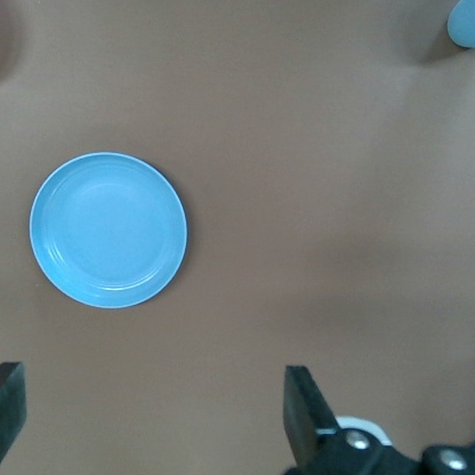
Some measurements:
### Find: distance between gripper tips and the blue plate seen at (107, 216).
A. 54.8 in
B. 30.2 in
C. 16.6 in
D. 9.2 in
C

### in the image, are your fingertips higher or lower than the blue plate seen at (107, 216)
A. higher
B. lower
B

